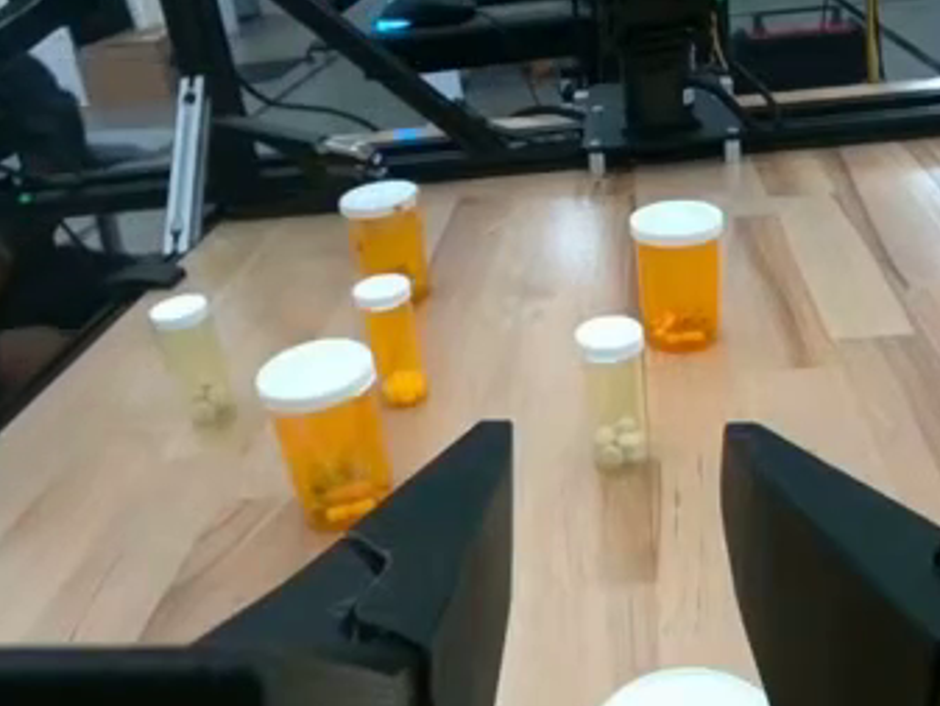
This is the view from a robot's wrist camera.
Checking alignment with the white cap at (316, 375): does the arm go left or right?
=> left
Does the hand's line of travel pass the bottle at (609, 339) at a distance of 0.048 metres or less? Write 1 for yes and 0 for no.
=> 0
From the fingertips, how far forward (along the gripper axis) is the white cap at (316, 375) in m?
=> 0.215
how much further forward from fingertips to the bottle at (609, 339)
Use m.
=> 0.228
